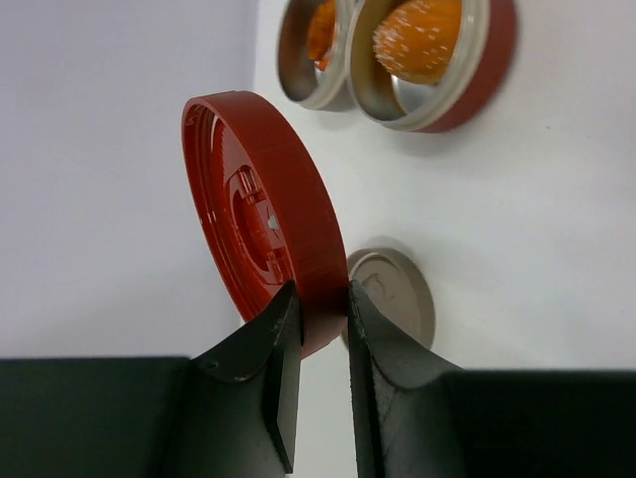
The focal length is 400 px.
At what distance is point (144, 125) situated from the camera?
1.728ft

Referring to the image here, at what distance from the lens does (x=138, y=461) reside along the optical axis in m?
0.03

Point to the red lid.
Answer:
(266, 219)

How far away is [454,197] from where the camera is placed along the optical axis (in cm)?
29.8

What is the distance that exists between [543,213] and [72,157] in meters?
0.52

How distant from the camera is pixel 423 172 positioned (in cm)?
32.2

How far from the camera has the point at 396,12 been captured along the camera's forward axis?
0.27 meters

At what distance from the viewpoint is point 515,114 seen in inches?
9.98

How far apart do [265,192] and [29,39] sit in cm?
48.9

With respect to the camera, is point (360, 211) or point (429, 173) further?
point (360, 211)

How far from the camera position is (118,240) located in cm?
54.6

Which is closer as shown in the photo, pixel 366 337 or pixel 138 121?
pixel 366 337

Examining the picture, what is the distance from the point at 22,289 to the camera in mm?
501

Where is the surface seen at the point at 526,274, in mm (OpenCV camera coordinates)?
(135, 23, 253)

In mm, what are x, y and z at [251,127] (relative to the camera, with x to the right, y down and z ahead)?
(-22, -37, 133)

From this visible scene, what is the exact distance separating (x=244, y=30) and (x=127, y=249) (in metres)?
0.35

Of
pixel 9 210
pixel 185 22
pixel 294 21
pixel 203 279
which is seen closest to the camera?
pixel 294 21

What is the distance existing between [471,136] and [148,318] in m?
0.52
